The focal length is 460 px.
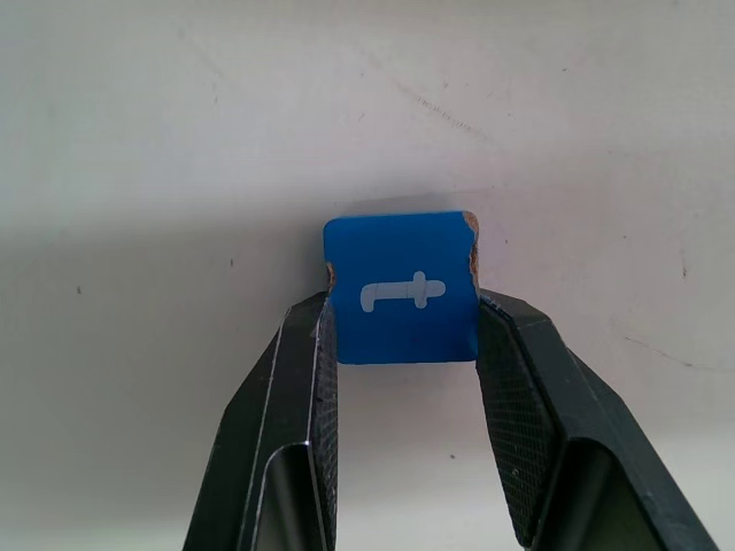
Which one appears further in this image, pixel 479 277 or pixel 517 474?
pixel 479 277

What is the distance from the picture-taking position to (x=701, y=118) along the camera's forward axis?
94mm

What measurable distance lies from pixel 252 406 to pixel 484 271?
0.06m

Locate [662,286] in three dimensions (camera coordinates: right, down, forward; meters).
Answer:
(0.067, 0.003, 0.099)

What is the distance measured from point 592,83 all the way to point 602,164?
17 mm

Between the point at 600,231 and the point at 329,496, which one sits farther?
the point at 600,231

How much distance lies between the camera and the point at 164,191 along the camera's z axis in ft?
0.32

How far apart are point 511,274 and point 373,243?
0.104 ft

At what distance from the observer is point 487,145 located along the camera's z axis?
95 mm

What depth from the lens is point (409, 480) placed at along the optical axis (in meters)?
0.09

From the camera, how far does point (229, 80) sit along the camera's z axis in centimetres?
9.4

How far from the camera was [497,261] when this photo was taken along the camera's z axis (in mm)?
98

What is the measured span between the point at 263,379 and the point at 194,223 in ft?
0.15

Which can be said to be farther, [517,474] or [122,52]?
[122,52]

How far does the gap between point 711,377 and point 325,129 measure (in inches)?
4.06

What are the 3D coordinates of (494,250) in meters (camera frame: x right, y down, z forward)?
(0.029, -0.005, 0.098)

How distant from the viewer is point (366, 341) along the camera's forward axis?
0.304ft

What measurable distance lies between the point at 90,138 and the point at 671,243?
0.418 ft

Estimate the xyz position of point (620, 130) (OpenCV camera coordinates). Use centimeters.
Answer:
(5.5, -3.1, 9.4)

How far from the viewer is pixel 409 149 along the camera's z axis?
0.10 meters

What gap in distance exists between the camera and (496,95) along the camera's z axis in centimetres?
9.4
